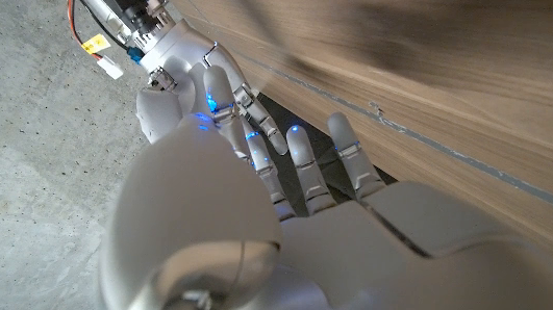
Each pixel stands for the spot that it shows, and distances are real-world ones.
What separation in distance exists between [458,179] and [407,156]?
0.066m

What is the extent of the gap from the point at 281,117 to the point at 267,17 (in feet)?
1.723

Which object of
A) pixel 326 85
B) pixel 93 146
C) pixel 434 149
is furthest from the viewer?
pixel 93 146

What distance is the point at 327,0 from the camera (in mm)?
187

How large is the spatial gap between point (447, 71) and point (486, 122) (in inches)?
1.95

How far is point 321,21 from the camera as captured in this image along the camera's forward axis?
217 millimetres

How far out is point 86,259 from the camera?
31.50 inches

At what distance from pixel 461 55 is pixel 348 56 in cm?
10.1

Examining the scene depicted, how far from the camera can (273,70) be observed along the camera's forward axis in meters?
0.470

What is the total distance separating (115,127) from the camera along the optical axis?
0.673 m

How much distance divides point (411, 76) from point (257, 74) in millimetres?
466

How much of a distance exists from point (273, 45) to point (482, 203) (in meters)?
0.332

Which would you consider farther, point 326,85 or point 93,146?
point 93,146

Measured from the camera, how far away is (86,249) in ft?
2.571

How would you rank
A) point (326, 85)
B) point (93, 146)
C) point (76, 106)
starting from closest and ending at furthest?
point (326, 85) < point (76, 106) < point (93, 146)

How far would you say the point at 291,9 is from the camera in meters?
0.236

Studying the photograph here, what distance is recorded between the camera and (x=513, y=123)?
6.58 inches

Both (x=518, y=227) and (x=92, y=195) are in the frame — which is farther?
(x=92, y=195)

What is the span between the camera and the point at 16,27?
1.507 ft

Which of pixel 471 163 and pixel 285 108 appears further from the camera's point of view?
pixel 285 108

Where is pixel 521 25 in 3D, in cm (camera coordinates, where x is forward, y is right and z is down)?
(11.6, 10.5, -5.2)

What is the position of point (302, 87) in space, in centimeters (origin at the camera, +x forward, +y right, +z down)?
(43.4, 4.4, -11.2)

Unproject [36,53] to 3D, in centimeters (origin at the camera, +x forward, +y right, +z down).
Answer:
(49.7, -56.8, -22.2)
